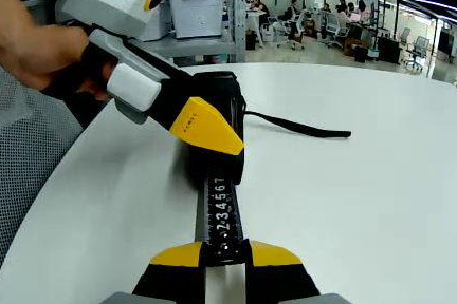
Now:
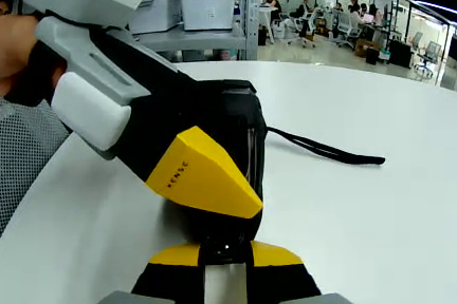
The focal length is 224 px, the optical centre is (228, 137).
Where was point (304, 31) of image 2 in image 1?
[292, 33]
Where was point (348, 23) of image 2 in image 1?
[336, 23]
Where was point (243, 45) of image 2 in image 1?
[233, 50]
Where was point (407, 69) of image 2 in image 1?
[396, 64]
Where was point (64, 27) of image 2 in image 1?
[108, 36]
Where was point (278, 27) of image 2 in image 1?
[267, 31]
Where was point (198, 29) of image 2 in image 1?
[189, 36]
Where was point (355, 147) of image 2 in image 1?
[327, 125]
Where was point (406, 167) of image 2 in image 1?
[374, 140]
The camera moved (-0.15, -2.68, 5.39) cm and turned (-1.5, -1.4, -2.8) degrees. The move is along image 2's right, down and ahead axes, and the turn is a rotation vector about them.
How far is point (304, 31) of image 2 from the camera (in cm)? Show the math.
Match in image 1: (292, 33)
Lens distortion: too large to triangulate
Estimated depth ≈ 395.4 cm
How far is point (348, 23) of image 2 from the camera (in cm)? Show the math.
Match in image 1: (336, 23)
Lens distortion: too large to triangulate
Estimated depth ≈ 396.0 cm
